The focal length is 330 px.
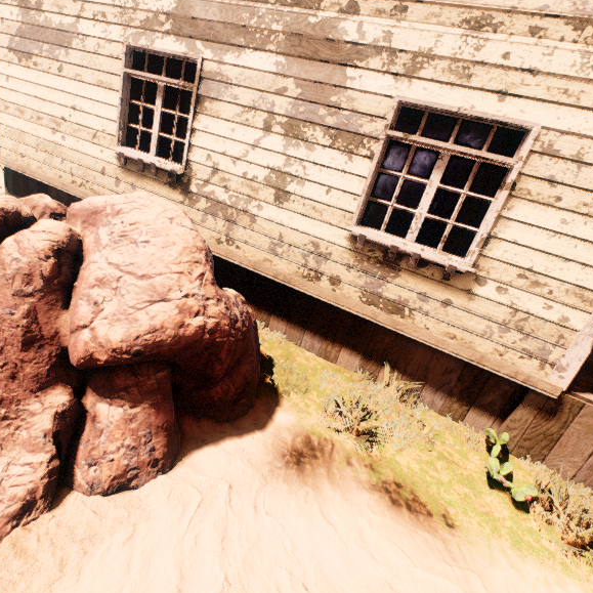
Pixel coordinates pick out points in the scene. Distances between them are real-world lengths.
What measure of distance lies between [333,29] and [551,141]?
100 inches

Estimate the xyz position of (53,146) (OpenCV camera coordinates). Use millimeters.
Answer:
(-4332, -2669, 5634)

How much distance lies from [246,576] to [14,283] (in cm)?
245

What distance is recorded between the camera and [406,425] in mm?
3830

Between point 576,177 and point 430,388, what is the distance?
108 inches

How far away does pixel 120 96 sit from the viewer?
479cm

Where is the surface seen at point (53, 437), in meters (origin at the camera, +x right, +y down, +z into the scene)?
(-1.65, 0.95, 2.19)

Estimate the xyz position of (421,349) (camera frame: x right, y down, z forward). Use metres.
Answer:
(1.57, 0.67, 4.22)

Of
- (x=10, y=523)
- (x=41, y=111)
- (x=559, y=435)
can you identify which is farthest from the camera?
(x=41, y=111)

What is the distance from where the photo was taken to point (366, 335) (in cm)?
444

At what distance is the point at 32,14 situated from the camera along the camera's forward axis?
5096 millimetres

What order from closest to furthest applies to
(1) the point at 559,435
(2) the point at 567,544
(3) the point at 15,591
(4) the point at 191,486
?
(3) the point at 15,591
(4) the point at 191,486
(2) the point at 567,544
(1) the point at 559,435

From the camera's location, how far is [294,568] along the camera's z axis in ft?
7.30

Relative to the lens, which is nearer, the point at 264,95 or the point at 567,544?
the point at 567,544

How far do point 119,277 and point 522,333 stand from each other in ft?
13.3

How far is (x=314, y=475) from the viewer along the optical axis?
9.68 ft

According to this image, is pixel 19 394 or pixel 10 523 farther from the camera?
pixel 19 394

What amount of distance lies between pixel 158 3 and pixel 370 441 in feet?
20.0

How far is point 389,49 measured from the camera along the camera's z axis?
344 centimetres

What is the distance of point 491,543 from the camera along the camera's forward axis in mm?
2847

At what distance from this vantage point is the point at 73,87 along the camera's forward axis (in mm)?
5139

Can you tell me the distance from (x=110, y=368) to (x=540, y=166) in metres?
4.28

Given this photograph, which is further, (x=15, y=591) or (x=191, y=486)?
(x=191, y=486)
